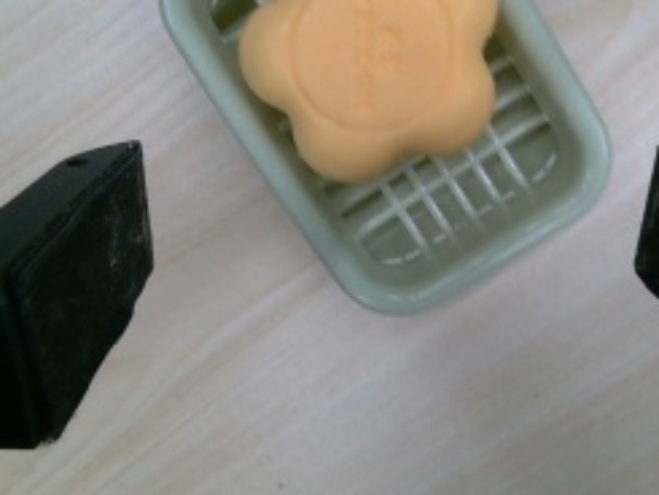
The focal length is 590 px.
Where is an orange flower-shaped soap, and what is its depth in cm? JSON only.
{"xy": [367, 47], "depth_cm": 13.5}
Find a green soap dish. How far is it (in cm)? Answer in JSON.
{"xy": [571, 114], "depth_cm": 15.5}
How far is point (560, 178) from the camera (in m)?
0.163
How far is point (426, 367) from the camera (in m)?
0.201
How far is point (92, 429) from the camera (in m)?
0.213
